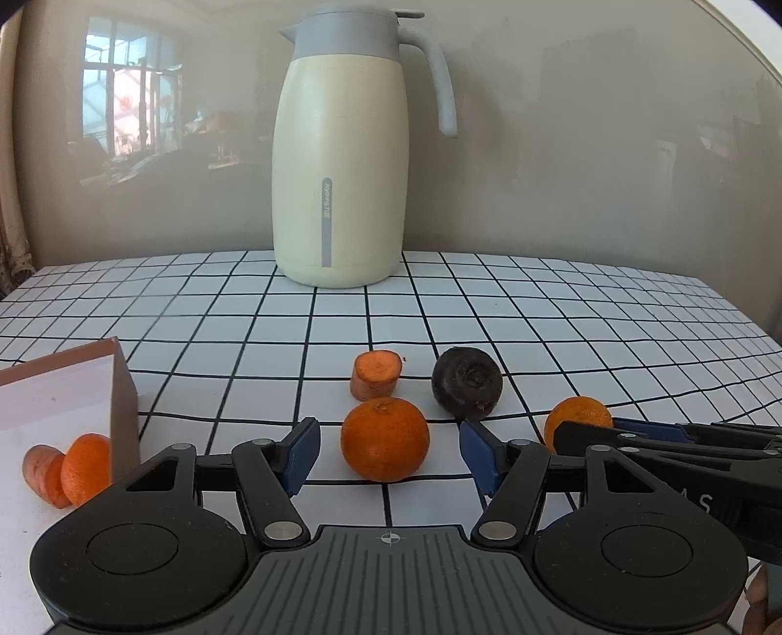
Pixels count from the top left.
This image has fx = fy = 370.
**Question:** Looking at this photo, what's the depth of the carrot stub at (375,374), in millimeters? Answer in JSON.
**Answer:** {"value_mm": 203}

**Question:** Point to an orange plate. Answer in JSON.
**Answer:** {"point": null}

**Question:** What does the dark fruit measure across, in millimeters? Answer in JSON.
**Answer:** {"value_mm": 43}

